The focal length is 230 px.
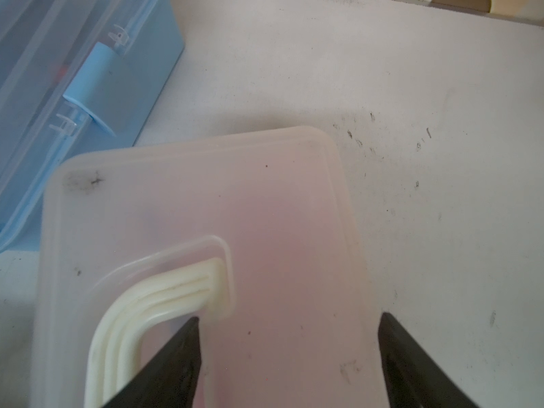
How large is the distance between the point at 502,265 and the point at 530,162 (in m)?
0.137

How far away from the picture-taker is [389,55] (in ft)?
0.982

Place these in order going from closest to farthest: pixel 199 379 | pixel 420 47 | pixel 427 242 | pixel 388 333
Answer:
pixel 388 333 < pixel 199 379 < pixel 427 242 < pixel 420 47

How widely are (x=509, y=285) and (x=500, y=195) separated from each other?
9.5 cm

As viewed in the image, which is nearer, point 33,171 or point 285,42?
point 33,171

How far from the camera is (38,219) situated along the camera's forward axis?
0.548 feet

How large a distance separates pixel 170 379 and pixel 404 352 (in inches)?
2.96

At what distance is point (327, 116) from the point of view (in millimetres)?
269

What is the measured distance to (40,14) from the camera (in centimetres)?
15.6

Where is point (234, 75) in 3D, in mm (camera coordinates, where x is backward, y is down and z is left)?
(-278, -146, 44)

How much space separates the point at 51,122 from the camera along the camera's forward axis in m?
0.166

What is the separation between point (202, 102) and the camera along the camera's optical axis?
0.875 ft

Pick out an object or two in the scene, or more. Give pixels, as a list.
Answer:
- lid (270, 211)
- white handle (150, 300)

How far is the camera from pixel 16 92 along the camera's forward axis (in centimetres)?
15.1

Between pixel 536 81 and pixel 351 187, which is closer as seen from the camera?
pixel 351 187

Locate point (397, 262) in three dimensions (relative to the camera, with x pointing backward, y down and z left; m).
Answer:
(-0.230, 0.056, -0.130)

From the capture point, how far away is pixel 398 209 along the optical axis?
24.4 cm

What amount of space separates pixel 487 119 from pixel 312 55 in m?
0.239
